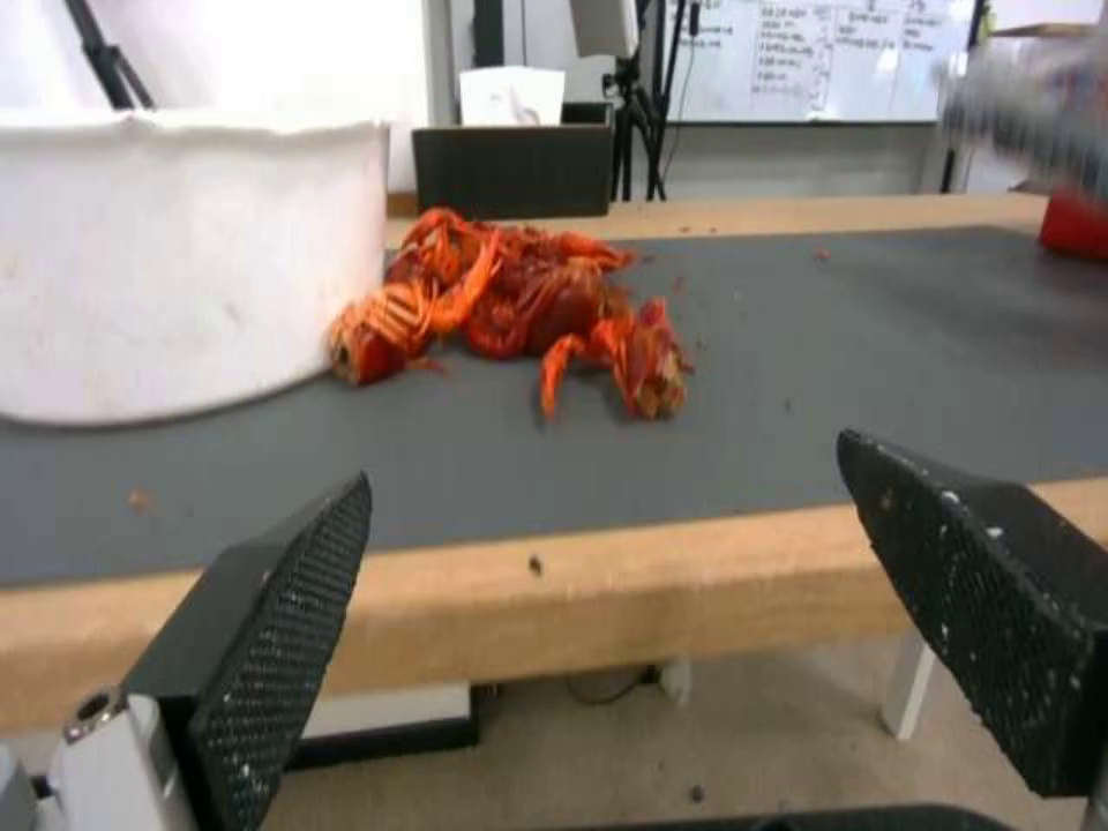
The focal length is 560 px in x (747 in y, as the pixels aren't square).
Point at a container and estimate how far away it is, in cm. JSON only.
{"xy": [483, 171], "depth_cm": 64.0}
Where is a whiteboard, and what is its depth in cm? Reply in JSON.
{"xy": [779, 61], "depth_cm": 250.8}
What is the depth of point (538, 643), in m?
0.16
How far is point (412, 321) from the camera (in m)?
0.27
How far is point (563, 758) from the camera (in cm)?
103.9
